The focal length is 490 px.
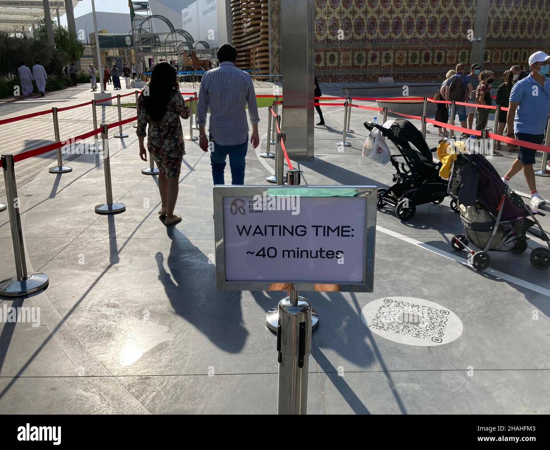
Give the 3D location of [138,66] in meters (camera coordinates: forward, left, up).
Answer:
(37.56, 10.44, 12.12)

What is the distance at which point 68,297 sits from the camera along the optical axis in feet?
14.2

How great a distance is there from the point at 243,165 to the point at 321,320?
2.63 m

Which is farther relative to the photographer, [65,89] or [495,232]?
[65,89]

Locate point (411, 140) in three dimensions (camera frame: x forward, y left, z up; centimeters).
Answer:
(633, -175, 109)

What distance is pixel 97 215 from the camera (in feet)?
21.8

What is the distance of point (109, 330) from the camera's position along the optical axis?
3.79 m

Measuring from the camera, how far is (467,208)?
5048 millimetres

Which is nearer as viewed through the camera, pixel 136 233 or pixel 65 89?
pixel 136 233

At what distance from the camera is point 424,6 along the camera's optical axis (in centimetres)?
3249

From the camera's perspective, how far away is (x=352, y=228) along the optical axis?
2.11 meters

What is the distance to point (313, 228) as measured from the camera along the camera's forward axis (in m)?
2.13

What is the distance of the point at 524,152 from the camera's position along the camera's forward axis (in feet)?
21.7

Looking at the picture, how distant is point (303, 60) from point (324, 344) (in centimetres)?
753

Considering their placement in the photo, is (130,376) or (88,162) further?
(88,162)

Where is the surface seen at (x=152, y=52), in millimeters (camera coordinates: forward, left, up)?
(42399, 10556, 14868)

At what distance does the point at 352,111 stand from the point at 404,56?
668 inches

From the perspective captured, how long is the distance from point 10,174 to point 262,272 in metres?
3.15

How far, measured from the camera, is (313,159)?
10.2m

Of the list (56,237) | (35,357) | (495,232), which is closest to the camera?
(35,357)

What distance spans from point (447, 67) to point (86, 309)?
3487 cm

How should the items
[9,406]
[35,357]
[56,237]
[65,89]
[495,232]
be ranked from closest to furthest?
[9,406], [35,357], [495,232], [56,237], [65,89]

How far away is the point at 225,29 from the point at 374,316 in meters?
47.0
